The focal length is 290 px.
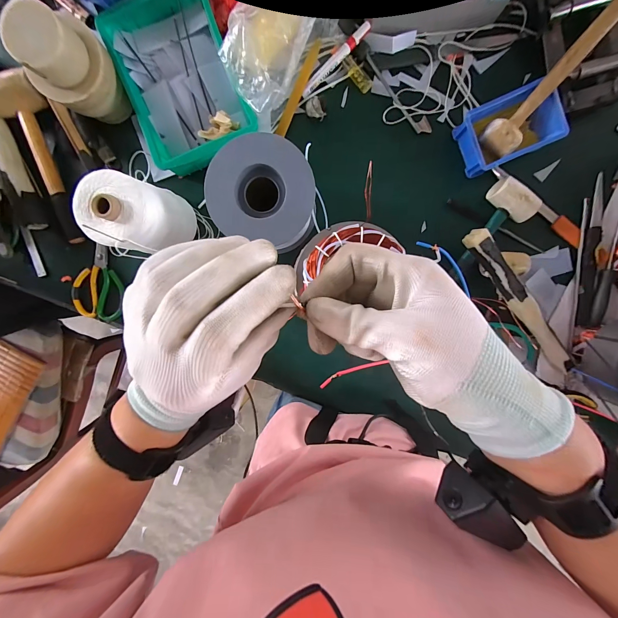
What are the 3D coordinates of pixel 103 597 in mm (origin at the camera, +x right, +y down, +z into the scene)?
(-146, 205, 203)

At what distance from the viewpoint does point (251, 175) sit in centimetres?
40.3

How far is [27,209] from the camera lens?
20.92 inches

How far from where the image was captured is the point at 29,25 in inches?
14.36

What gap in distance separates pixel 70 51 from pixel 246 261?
0.50 m

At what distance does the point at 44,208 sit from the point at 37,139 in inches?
4.56

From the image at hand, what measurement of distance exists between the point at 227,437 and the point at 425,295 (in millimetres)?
1477

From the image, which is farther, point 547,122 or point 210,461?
point 210,461

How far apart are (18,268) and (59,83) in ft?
1.19

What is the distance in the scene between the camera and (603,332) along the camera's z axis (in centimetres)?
49.9

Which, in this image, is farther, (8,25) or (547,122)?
(547,122)

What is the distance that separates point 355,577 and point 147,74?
689 millimetres

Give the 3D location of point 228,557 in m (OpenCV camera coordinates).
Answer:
(-0.053, 0.163, 0.189)

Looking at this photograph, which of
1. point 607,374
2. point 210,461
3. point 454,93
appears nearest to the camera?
point 607,374

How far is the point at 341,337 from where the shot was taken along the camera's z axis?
165 mm

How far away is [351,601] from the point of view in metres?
0.16

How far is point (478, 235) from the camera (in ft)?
1.48

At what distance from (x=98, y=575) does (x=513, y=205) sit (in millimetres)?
688

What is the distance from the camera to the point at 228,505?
1.044 feet

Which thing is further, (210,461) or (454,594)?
(210,461)

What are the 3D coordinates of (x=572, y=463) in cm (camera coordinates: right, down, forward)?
(14.1, 8.2, 15.3)

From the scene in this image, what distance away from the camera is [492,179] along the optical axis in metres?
0.51

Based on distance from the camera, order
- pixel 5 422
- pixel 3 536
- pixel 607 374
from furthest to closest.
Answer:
pixel 5 422, pixel 607 374, pixel 3 536
